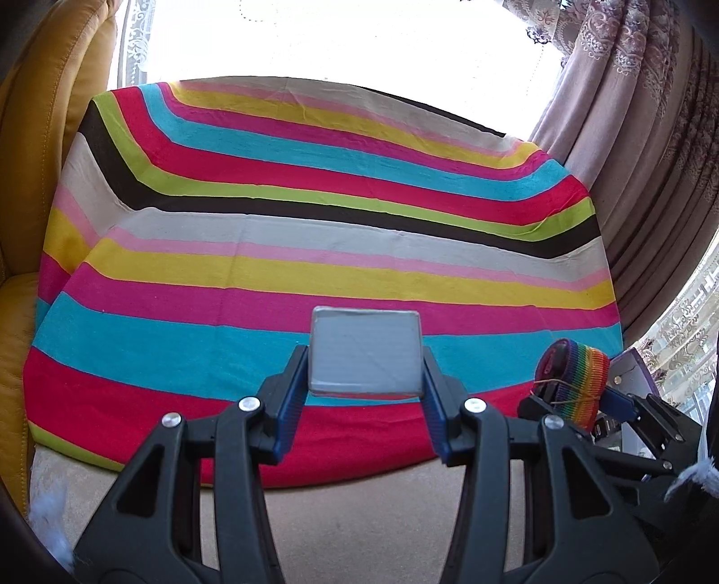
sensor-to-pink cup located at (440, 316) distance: Not in the image
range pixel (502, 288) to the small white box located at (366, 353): 29.5 cm
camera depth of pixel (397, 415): 18.3 cm
